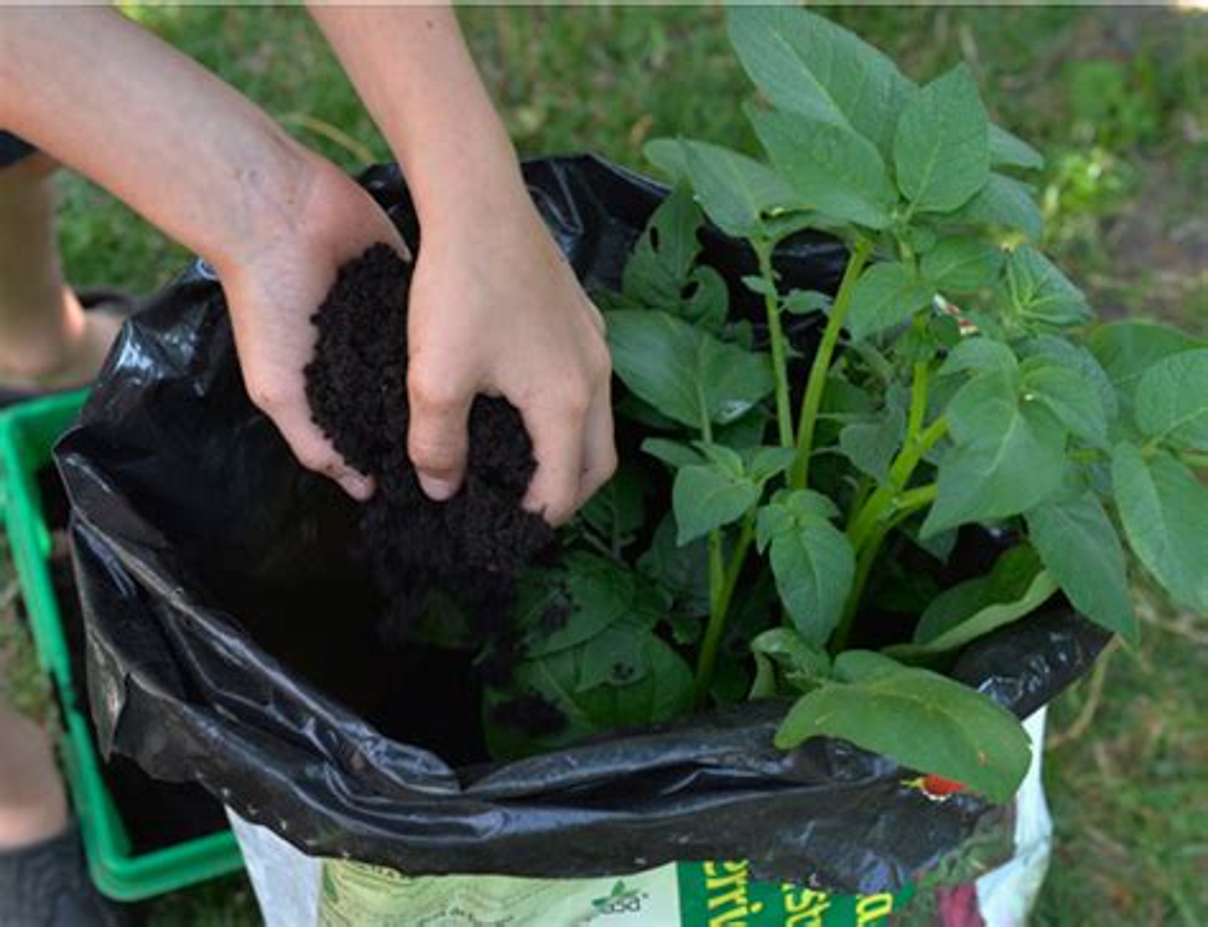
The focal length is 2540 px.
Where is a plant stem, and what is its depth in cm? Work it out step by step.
Position in the image: (824, 367)
Endpoints: (791, 487), (860, 240)
Size in the image = sqrt((860 - 791)^2 + (487 - 240)^2) = 256 px
Real size ≈ 11.2 cm
Distance from the camera = focal length * real size / size in the image = 2540 * 11.2 / 256 = 111.1 cm
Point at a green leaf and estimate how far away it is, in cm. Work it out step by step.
Position in the image: (918, 727)
Endpoints: (798, 701), (1028, 752)
Size in the image = sqrt((1028 - 798)^2 + (752 - 701)^2) = 236 px
Real size ≈ 8.6 cm
Distance from the camera = focal length * real size / size in the image = 2540 * 8.6 / 236 = 92.6 cm
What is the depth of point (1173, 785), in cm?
144.5
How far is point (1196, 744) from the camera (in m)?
1.461
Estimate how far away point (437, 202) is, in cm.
99.9
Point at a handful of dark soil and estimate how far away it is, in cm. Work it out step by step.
Position in the image: (378, 449)
Endpoints: (342, 271), (490, 622)
Size in the image = sqrt((490 - 342)^2 + (622 - 271)^2) = 381 px
Real size ≈ 15.9 cm
Distance from the camera = focal length * real size / size in the image = 2540 * 15.9 / 381 = 106.0 cm
